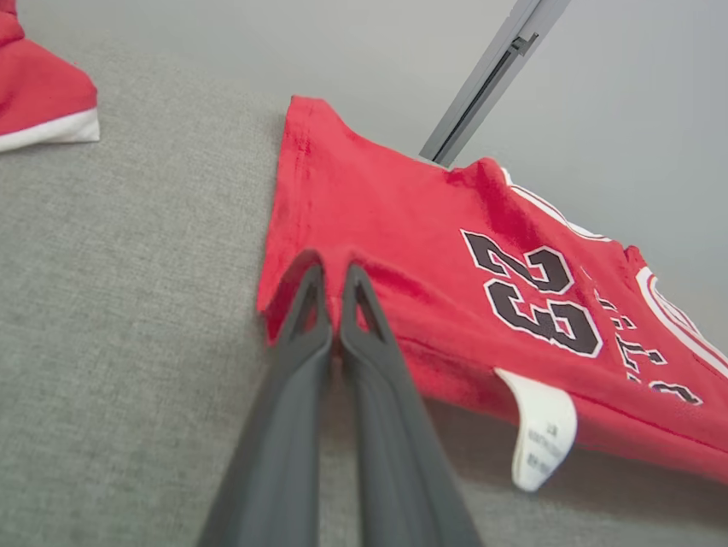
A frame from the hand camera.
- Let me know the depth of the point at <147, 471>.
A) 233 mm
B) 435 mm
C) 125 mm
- C
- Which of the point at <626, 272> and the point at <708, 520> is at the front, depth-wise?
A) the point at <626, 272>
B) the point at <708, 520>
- B
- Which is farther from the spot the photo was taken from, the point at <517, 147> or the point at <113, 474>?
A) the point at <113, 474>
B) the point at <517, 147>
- B
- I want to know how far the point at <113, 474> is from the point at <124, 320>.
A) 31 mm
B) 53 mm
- B
